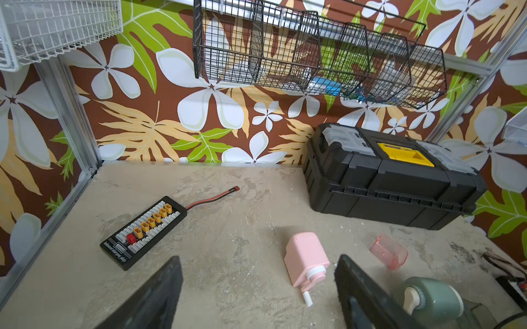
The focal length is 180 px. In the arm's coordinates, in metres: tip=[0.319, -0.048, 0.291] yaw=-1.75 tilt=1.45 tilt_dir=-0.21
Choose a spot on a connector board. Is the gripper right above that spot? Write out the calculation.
Connector board: pixel (143, 230)
Going straight down, the gripper lands: below the image
Gap right in the image ≈ -0.192 m
Gap up in the image ≈ 0.183 m
Image right, in the arm's axes = (cos(yaw), sin(yaw)) = (cos(-1.75), sin(-1.75)) = (-0.178, -0.984)
Image up, in the arm's axes = (-sin(yaw), cos(yaw)) = (0.984, -0.178)
Move = gap right · image right + gap up · image up = -0.192 · (-0.178, -0.984) + 0.183 · (0.984, -0.178) = (0.214, 0.156) m
New position = tip + move = (0.319, -0.048) + (0.214, 0.156) = (0.533, 0.108) m
Length of the move = √(0.214² + 0.156²) = 0.265 m
Lined up (within 0.02 m)? 0.265 ≥ 0.02, so no
